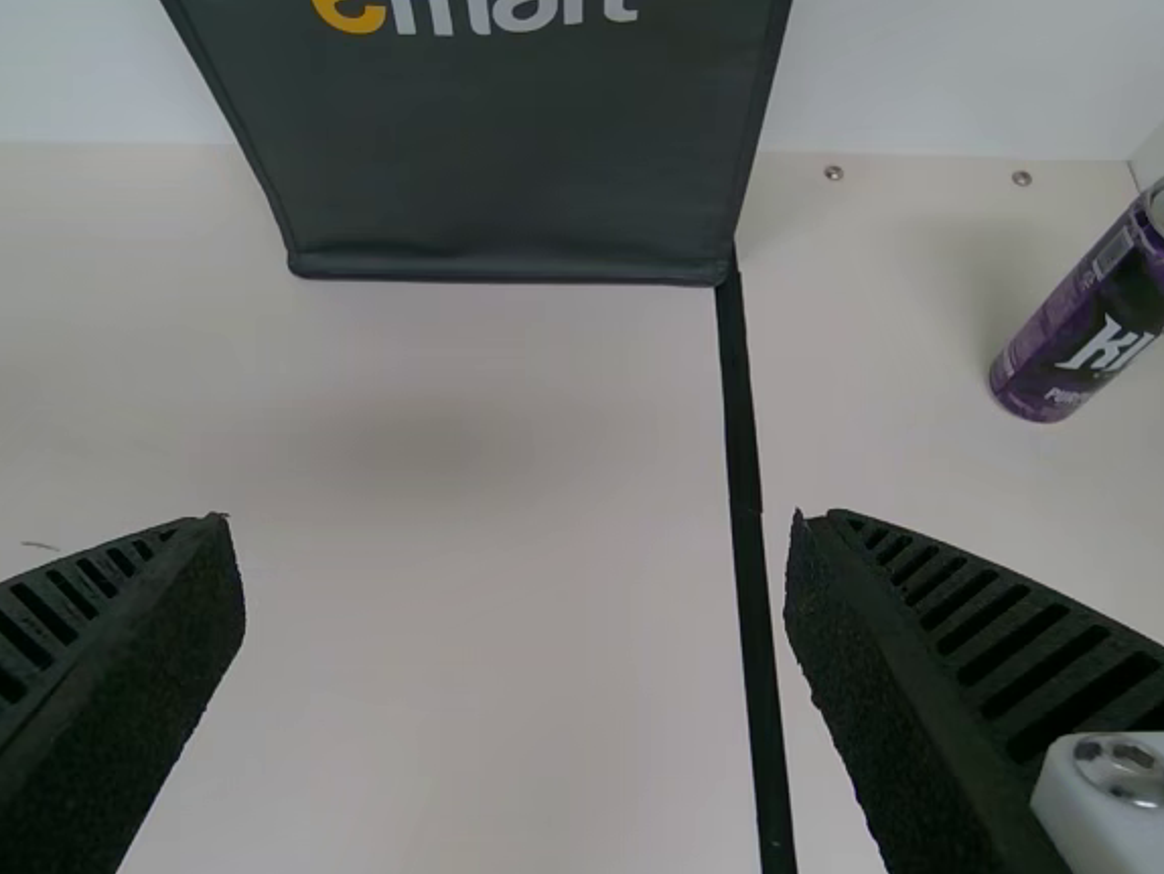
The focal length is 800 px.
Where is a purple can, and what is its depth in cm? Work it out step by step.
Pixel: (1148, 272)
Edge pixels: (1080, 265), (1158, 335)
Apparent size = √((1158 - 1080)² + (335 - 265)²) = 105 px
Real size ≈ 5.3 cm
Distance = focal length · real size / apparent size = 800 · 5.3 / 105 = 40.4 cm
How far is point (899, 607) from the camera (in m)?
0.09
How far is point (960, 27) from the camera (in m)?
0.51
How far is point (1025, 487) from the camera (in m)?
0.48
